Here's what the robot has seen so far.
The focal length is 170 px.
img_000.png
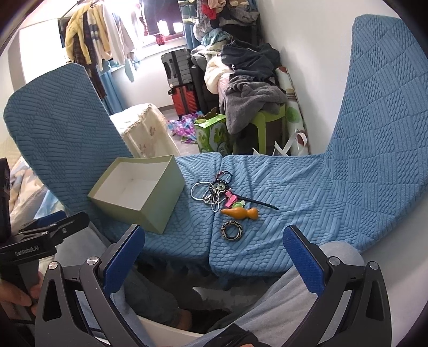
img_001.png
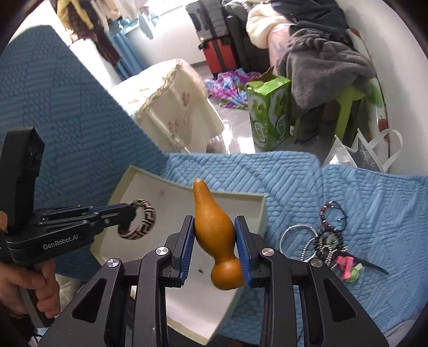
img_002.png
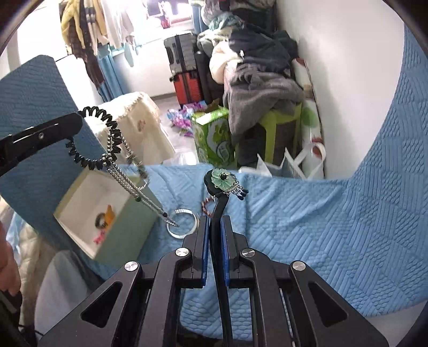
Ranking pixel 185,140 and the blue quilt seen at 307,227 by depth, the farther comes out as pixel 185,140.
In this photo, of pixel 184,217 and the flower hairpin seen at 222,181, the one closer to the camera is the flower hairpin seen at 222,181.
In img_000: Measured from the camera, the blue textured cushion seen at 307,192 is 40 cm away.
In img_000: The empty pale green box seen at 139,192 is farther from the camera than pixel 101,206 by 12 cm.
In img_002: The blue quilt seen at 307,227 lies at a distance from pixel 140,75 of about 251 cm.
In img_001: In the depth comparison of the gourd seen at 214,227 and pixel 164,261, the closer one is pixel 164,261.
